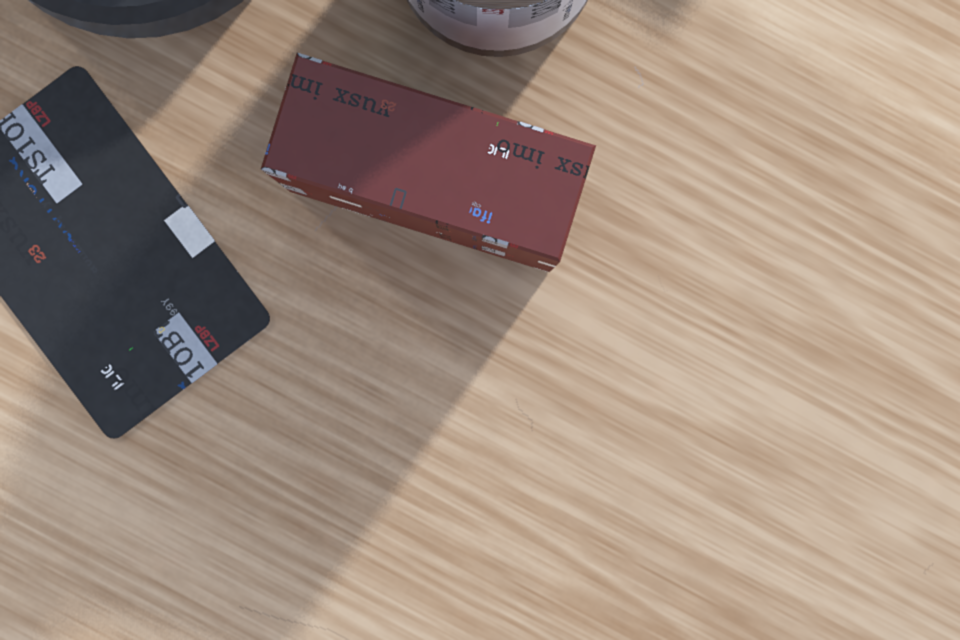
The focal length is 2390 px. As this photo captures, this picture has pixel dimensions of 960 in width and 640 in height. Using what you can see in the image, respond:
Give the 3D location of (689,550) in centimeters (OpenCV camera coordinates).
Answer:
(5.5, 6.1, 63.1)

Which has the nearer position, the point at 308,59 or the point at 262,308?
the point at 308,59

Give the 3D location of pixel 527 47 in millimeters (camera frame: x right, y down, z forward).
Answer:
(12, -71, 622)

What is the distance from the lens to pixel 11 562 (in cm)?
63.1

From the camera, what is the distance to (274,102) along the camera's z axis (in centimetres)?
63.2

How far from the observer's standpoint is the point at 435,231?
592 millimetres

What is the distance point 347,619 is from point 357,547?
0.019m

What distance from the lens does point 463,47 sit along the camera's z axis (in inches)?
24.57

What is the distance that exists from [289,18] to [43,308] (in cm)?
10.1

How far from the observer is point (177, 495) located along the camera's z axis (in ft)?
2.072

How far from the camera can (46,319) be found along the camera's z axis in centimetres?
63.1

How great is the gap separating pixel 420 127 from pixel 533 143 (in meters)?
0.026

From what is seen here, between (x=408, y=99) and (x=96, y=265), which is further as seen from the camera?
(x=96, y=265)

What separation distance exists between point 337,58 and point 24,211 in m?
0.092

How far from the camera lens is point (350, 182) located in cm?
54.5

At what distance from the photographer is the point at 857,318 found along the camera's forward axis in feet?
2.073
